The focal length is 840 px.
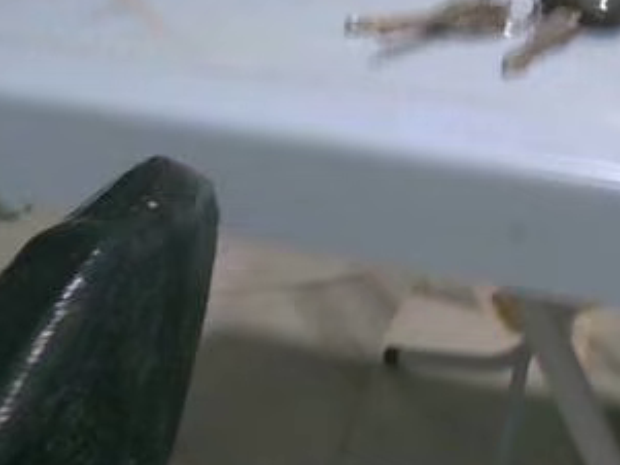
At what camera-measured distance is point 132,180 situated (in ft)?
0.306

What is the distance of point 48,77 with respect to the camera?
0.253 metres

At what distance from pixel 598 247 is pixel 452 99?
6.2 centimetres

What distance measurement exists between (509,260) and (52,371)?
159 millimetres

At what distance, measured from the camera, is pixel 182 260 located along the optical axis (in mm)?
89

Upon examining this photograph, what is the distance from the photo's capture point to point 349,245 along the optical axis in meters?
0.225

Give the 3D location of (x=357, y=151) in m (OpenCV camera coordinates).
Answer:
(0.012, -0.021, 0.215)

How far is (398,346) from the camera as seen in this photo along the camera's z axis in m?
1.104

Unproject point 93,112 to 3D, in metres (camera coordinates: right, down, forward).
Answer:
(-0.059, -0.034, 0.238)

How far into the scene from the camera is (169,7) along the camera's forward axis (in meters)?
0.299

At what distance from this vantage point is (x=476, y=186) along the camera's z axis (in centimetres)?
20.5

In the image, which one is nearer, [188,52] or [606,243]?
[606,243]

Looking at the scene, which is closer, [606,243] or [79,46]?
[606,243]

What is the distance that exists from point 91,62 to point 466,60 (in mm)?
114

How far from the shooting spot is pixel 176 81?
249 mm

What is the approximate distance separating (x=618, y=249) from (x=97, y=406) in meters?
0.156

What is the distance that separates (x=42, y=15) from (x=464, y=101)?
0.154 meters

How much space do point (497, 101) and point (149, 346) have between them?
0.172m

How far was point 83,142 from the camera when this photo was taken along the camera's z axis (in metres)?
0.241

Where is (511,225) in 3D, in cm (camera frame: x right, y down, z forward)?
(5.0, -0.2, 20.5)
